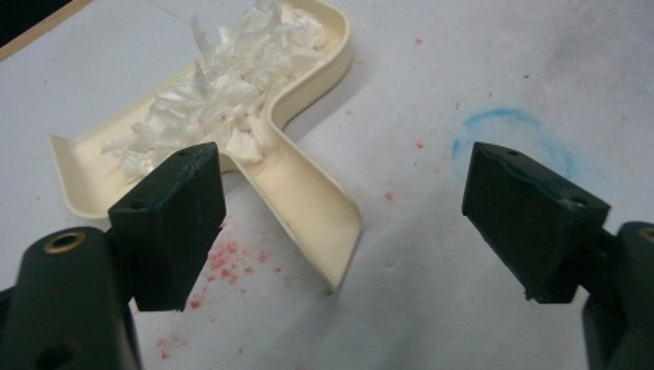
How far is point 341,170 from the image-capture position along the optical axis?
0.520 feet

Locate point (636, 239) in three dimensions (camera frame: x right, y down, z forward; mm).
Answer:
(61, 11, 65)

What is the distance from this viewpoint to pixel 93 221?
0.177 meters

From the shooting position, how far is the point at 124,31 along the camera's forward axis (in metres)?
0.281

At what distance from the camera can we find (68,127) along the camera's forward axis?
0.758 feet

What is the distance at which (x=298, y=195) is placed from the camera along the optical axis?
6.18 inches

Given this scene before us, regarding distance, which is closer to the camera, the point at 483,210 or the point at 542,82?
the point at 483,210

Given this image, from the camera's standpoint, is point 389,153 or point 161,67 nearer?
point 389,153

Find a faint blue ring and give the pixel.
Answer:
[512, 134]

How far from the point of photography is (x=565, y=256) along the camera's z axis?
0.072m

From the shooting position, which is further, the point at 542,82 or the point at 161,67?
the point at 161,67

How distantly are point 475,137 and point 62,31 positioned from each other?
0.373 meters

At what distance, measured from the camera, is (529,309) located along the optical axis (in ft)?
0.368

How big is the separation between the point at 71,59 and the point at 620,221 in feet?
1.235

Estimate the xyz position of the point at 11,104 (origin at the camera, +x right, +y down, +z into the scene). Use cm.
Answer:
(-25.1, -6.5, 26.5)

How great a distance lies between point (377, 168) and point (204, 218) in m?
0.087

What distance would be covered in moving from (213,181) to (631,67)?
0.603ft

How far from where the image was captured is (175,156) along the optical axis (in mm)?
94
